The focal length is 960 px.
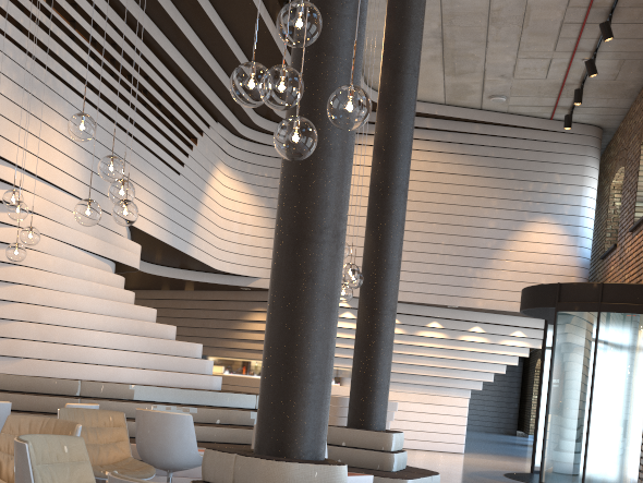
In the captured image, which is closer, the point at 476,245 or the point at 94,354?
the point at 94,354

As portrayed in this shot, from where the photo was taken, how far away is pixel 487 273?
17.6 metres

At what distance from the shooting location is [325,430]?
492 centimetres

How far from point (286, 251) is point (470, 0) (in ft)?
29.1

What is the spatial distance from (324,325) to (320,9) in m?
1.61

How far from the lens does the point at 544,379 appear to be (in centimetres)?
1559

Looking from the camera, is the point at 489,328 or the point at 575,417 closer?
the point at 575,417

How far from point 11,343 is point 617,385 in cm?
782

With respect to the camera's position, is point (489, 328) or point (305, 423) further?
point (489, 328)

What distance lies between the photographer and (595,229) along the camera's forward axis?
19788 mm

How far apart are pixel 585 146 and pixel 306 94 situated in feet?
45.4

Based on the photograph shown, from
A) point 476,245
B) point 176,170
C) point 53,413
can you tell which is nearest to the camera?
point 53,413

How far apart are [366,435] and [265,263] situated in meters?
8.54

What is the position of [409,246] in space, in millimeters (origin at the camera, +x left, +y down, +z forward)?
(-1544, 119, 17510)

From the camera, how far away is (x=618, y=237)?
16.7m

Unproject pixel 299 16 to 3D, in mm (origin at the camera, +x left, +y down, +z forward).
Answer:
(88, -802, 3626)

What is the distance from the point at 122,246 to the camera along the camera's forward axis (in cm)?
1190

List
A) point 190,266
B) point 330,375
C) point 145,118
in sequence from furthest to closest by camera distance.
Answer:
point 190,266 > point 145,118 > point 330,375

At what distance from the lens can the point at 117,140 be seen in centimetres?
1154

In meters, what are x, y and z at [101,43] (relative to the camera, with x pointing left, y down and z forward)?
(2.49, -2.23, 11.08)

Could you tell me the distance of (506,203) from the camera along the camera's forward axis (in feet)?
58.3

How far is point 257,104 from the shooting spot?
3.76 meters

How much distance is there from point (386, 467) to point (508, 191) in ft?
32.3
